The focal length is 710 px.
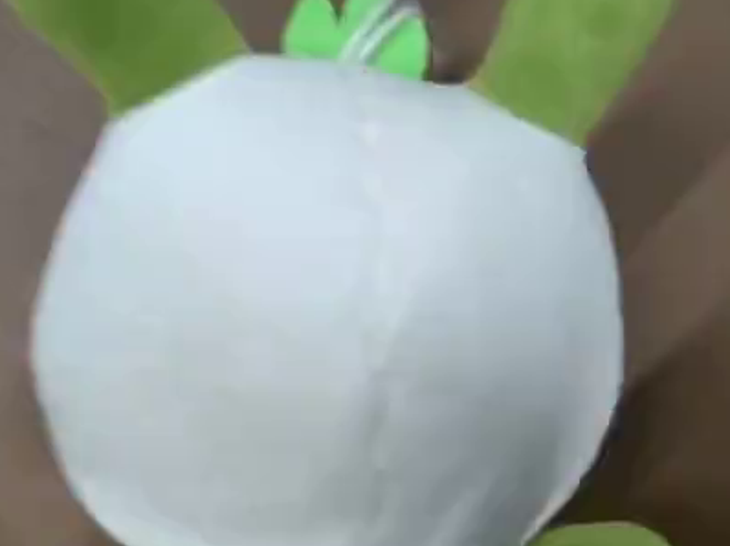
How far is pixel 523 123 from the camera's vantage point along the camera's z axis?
0.15 m

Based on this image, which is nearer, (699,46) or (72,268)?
(72,268)

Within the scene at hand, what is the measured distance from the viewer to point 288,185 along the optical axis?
127 millimetres

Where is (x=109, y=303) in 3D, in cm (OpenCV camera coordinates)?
(-4.8, 0.6, 13.1)

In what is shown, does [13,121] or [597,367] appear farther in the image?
[13,121]

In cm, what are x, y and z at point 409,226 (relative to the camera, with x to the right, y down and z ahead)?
(0.8, -0.8, 12.6)

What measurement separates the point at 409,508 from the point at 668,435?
0.434 feet

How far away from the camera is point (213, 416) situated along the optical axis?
12.6 centimetres

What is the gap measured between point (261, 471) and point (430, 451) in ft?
0.10

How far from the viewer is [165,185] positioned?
131 millimetres

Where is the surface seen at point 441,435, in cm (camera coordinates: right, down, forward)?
(1.4, 2.9, 12.6)

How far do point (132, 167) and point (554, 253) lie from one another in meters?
0.08

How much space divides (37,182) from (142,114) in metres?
0.10

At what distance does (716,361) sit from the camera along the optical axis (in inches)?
9.02

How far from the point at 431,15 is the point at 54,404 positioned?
0.16 metres

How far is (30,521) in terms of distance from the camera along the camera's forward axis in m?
0.21

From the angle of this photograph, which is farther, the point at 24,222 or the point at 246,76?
the point at 24,222

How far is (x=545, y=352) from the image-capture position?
133 mm

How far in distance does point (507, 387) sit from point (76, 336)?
82 mm

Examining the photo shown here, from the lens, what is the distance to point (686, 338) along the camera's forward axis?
0.23 metres

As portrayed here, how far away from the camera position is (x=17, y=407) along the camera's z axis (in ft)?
0.70
